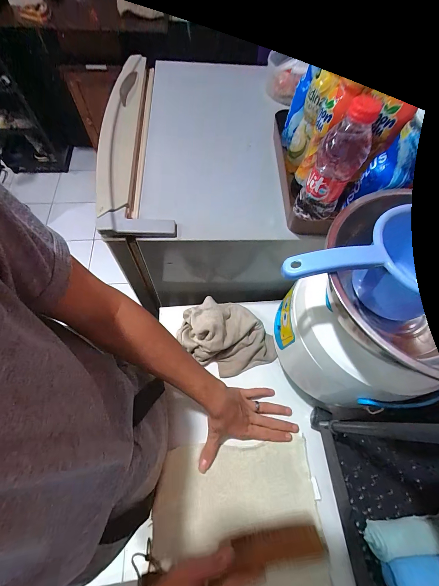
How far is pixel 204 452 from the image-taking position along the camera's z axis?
434 millimetres

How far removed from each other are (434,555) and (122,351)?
500mm

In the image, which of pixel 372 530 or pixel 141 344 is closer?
pixel 141 344

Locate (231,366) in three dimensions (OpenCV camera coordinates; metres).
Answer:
(0.024, 0.143, 0.506)

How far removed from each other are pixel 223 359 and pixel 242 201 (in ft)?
1.999

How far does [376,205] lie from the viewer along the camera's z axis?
344mm

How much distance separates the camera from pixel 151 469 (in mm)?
335

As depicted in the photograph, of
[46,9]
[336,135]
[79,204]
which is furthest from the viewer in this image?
[79,204]

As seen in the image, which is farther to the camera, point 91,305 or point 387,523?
point 387,523

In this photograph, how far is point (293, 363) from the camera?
469 millimetres

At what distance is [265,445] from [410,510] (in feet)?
0.744

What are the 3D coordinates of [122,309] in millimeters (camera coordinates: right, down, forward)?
(-112, 19, 299)

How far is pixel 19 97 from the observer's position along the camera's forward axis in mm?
1514

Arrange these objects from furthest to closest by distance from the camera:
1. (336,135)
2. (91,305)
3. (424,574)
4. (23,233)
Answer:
(424,574) > (336,135) > (91,305) > (23,233)

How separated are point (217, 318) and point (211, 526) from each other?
12.66 inches

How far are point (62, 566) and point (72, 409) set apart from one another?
17.1 cm

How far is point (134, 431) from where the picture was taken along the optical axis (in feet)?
1.037

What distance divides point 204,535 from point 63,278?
16.81 inches

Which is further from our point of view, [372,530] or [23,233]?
[372,530]

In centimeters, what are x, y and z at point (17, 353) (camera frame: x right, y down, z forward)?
(-13.4, 4.0, 17.3)

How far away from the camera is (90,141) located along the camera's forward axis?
1772 millimetres

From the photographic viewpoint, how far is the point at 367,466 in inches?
16.45

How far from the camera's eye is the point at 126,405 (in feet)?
1.040
